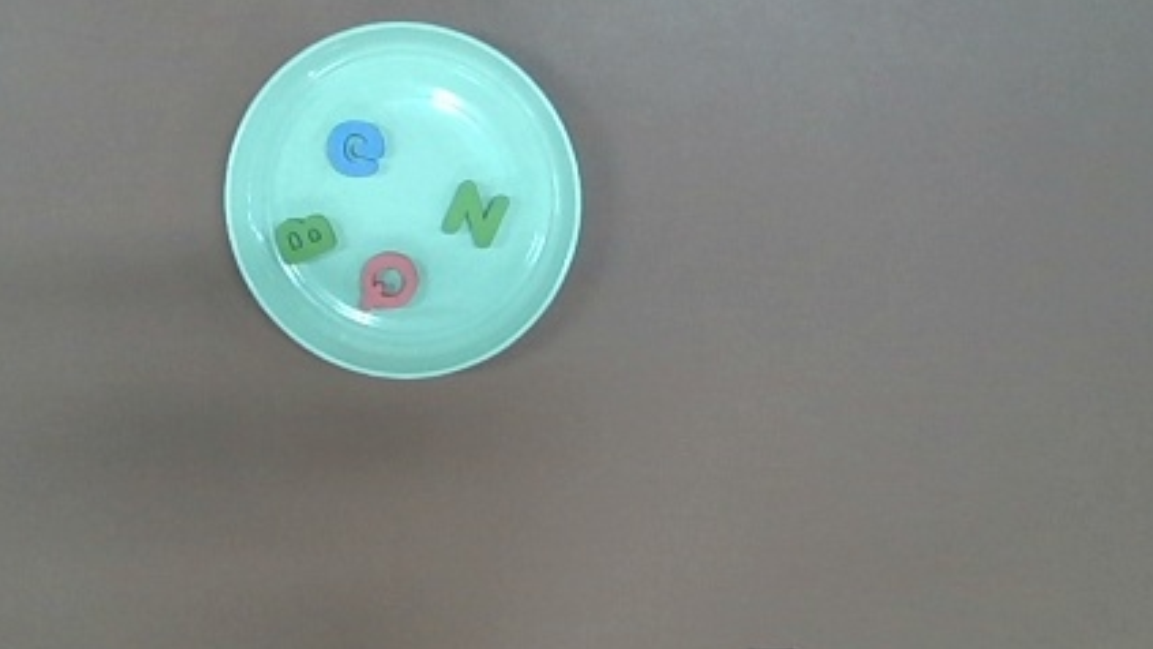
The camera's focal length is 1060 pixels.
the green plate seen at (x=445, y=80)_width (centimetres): 19.9
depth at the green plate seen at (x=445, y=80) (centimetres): 59.4
